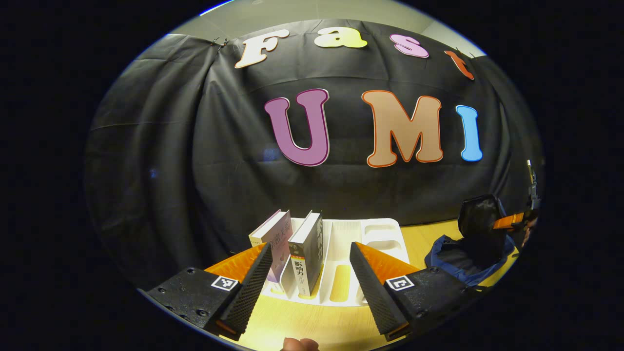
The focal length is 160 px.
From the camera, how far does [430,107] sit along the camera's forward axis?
42.2 centimetres

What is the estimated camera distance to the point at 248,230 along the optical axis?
2.311 feet

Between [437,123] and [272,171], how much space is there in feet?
2.440

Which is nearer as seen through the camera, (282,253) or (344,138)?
(282,253)

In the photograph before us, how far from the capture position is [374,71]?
441 mm

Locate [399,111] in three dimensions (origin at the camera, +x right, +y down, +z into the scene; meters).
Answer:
(0.331, -0.275, 0.462)

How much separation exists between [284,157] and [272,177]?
11.8 centimetres

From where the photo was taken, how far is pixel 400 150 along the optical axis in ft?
1.671

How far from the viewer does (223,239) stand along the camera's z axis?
24.79 inches

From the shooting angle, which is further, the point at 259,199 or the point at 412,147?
the point at 259,199

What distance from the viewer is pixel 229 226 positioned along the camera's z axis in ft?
2.111

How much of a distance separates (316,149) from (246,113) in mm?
347

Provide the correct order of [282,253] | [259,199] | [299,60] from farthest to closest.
1. [259,199]
2. [299,60]
3. [282,253]

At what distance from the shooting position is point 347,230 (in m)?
0.438

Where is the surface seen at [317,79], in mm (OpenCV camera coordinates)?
(25, -424, 492)

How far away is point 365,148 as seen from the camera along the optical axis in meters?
0.543

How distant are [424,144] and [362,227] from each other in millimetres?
436

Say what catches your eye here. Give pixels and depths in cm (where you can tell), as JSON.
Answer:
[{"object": "grey-spined book", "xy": [306, 259]}, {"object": "yellow wooden tabletop", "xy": [312, 324]}, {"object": "pale-covered book", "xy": [272, 243]}, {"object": "blue schoolbag", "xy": [462, 259]}, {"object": "white bookshelf", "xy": [365, 239], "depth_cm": 35.2}]
